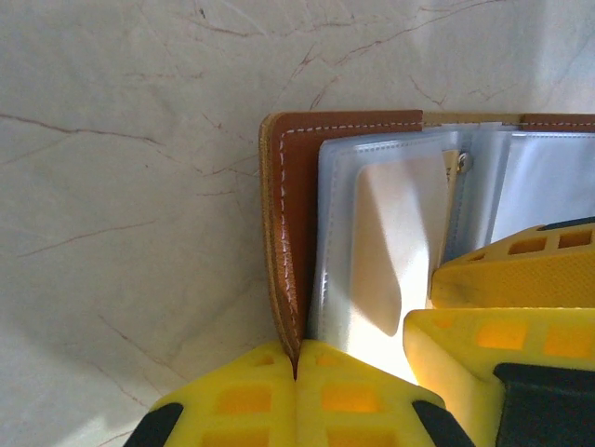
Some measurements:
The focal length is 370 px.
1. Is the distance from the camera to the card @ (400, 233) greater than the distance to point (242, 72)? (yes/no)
Yes.
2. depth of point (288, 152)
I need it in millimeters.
It's about 73 millimeters away.
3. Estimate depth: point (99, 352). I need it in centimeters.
7.7 centimeters from the camera.
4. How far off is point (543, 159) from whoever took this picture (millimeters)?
That's 133 millimeters.
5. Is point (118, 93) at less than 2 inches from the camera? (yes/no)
No.
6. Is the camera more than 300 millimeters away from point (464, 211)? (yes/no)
No.
